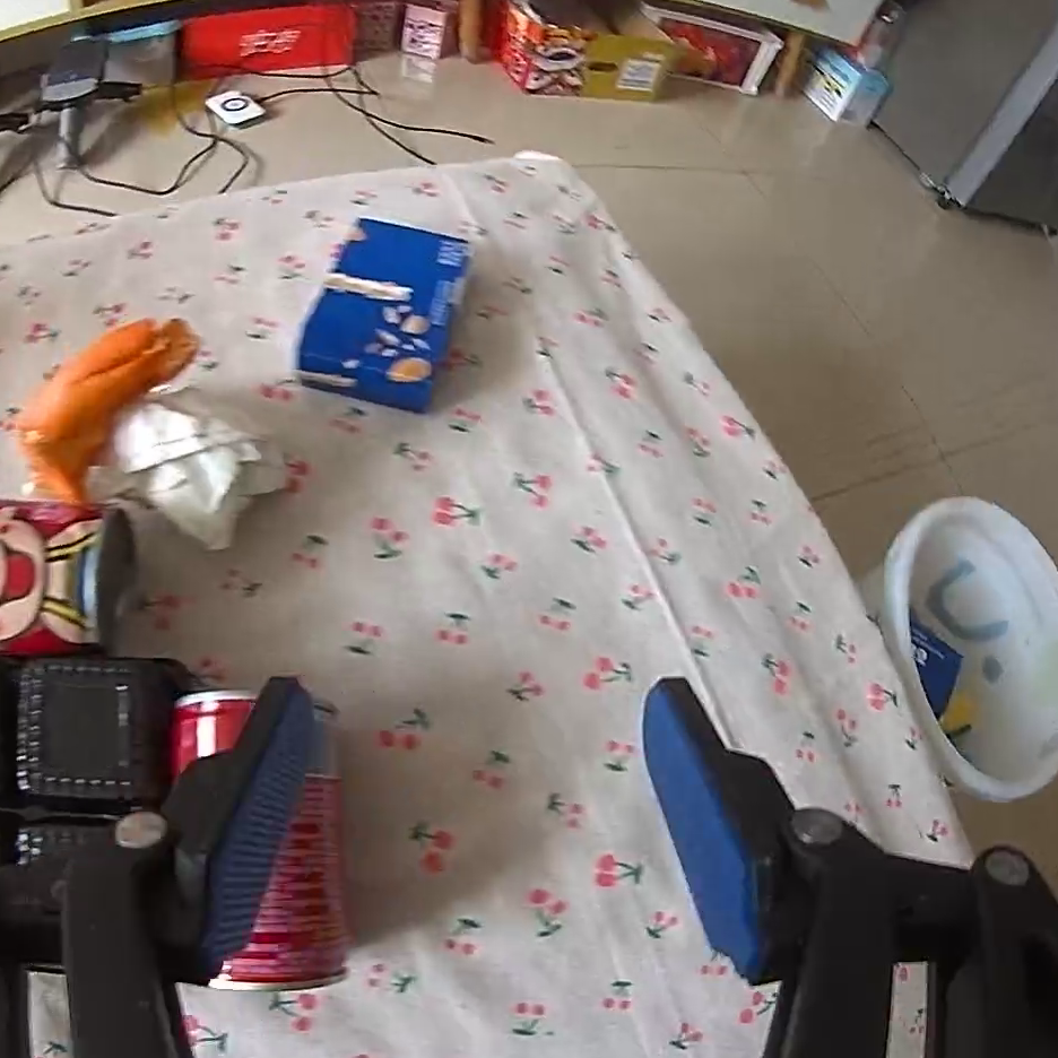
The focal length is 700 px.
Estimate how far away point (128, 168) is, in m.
0.788
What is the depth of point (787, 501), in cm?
32.0
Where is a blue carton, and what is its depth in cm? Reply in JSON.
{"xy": [375, 330], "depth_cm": 28.1}
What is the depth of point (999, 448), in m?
0.873
